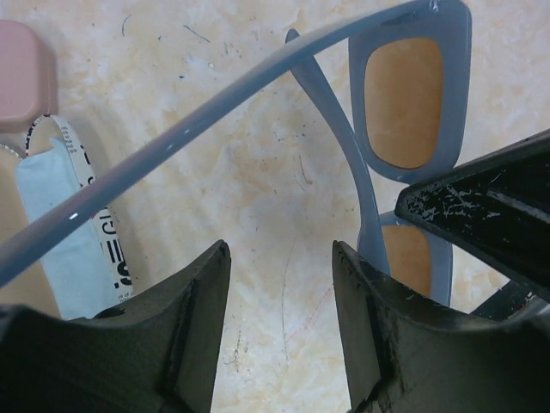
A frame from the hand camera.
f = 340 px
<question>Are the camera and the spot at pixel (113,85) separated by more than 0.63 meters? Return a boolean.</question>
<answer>False</answer>
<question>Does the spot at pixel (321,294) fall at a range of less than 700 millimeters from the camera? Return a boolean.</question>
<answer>True</answer>
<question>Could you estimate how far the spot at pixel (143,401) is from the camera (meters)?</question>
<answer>~0.066 meters.</answer>
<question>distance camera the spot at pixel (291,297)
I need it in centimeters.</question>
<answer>~27.3 centimeters.</answer>
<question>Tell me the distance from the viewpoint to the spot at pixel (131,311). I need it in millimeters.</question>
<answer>~75 millimeters.</answer>
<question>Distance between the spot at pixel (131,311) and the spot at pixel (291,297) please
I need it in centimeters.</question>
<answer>~20.9 centimeters.</answer>
